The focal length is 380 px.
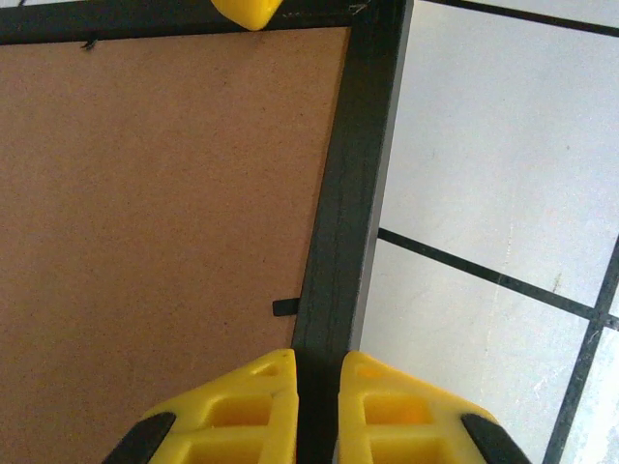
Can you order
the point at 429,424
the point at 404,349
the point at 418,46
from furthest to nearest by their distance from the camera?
the point at 418,46 → the point at 404,349 → the point at 429,424

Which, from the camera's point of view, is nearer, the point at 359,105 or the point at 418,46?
the point at 359,105

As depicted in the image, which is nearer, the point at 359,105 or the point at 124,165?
the point at 359,105

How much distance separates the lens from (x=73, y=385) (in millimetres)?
114

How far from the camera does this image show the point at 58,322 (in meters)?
0.12

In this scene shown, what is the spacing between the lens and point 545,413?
11.3cm

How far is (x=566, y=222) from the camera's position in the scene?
0.12 m

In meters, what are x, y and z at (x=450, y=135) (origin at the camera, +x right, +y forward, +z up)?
(0.052, 0.139, 0.036)

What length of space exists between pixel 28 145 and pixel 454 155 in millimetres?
158

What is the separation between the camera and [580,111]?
130mm

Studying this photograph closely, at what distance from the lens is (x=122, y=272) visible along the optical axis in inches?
4.61

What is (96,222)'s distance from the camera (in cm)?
12.4

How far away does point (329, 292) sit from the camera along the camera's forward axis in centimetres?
9.3

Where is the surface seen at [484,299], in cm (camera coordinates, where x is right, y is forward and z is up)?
(5.7, 12.3, -2.1)

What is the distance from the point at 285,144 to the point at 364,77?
2.9 cm

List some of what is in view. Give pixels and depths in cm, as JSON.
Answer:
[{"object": "black moulding", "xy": [348, 193], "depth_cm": 9.9}, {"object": "board", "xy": [165, 243], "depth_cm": 11.4}]

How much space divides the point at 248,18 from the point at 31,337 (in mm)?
119

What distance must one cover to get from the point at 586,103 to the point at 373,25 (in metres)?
0.08
